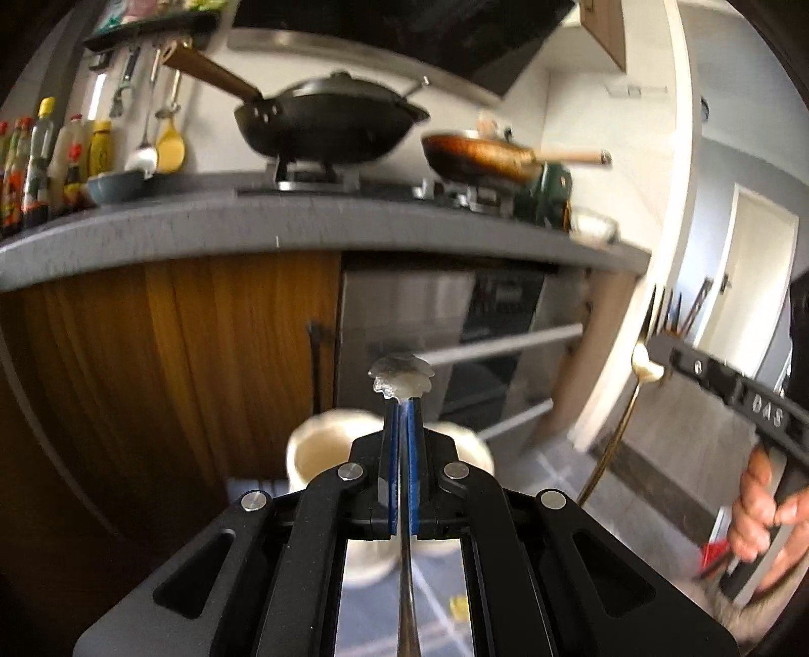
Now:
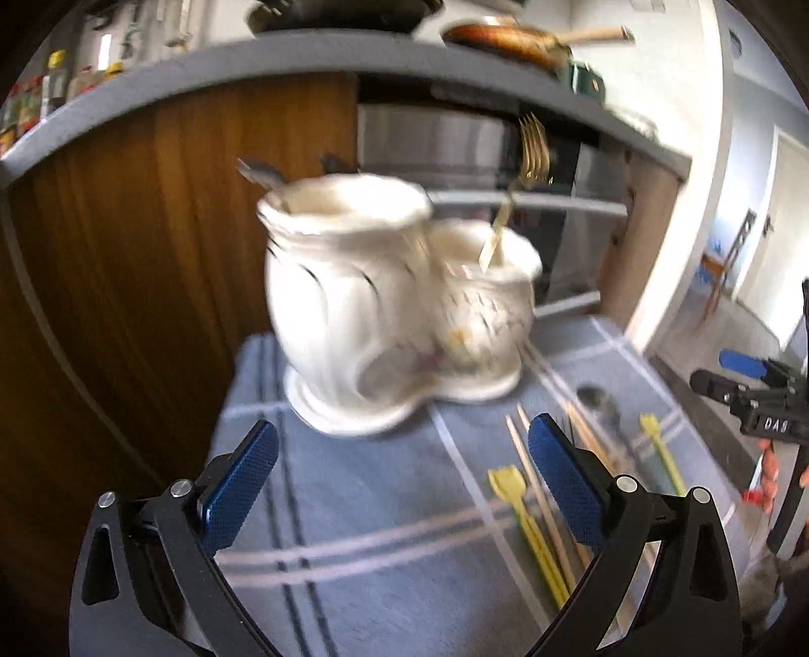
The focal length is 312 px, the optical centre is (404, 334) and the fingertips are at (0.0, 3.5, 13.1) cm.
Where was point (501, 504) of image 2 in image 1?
[459, 619]
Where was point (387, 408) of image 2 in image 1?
[376, 563]
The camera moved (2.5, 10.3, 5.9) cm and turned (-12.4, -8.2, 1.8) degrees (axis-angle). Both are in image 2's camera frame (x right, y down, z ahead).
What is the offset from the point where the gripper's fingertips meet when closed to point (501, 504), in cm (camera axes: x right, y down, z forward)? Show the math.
Same point in image 1: (459, 619)
Lens distortion: too large to triangulate
Estimated depth ≈ 17.3 cm
Right of the camera ≈ 6.2 cm
Down from the camera ≈ 11.0 cm
From the fingertips = (right, down, depth) − fingertips = (6.2, 11.0, 17.3) − (0.0, 3.5, 13.1) = (6.2, 7.5, 4.2) cm
If I closed now, would that point be between the fingertips? no
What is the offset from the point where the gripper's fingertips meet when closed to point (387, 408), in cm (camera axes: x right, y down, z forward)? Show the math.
Same point in image 1: (376, 563)
Lens distortion: too large to triangulate
Estimated depth ≈ 19.9 cm
Right of the camera ≈ -1.1 cm
Down from the camera ≈ 4.9 cm
From the fingertips = (right, down, depth) − fingertips = (-1.1, 4.9, 19.9) − (0.0, 3.5, 13.1) = (-1.1, 1.4, 6.8) cm
If I closed now, would that point be between the fingertips? no
